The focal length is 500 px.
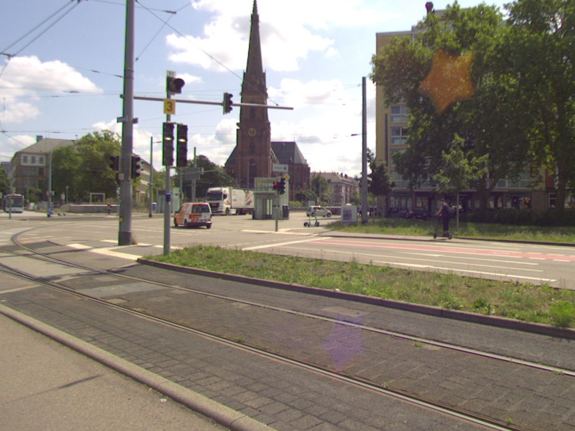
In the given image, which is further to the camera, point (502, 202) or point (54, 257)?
point (502, 202)

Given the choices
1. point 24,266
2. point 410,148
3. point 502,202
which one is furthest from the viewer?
point 502,202

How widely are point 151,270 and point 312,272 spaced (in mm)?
4304

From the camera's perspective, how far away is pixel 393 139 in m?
60.9

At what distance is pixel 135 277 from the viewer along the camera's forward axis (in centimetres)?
1113

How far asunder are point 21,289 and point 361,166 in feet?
87.3

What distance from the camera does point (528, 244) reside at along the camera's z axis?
20982mm

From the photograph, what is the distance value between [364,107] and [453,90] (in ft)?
35.0

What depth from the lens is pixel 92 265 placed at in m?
13.6

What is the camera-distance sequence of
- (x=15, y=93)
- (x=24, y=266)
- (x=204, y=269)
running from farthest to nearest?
(x=15, y=93), (x=24, y=266), (x=204, y=269)

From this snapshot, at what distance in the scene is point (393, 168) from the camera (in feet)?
200

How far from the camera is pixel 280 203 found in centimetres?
5162

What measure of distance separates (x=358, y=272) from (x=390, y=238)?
16.4 m

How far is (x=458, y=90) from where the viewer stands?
151 feet

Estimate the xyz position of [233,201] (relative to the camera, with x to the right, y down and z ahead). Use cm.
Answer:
(-742, -196, 7131)

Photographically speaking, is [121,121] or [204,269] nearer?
[204,269]

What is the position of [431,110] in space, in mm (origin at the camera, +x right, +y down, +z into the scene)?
(12109, -8555, 40200)

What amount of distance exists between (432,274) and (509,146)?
2859cm

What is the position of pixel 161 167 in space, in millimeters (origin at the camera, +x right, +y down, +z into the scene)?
(-3103, -1190, 12744)

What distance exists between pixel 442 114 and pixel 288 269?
35654mm

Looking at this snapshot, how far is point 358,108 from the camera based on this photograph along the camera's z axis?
1327 inches

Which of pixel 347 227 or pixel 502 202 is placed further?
pixel 502 202

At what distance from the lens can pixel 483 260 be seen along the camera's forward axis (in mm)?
14352
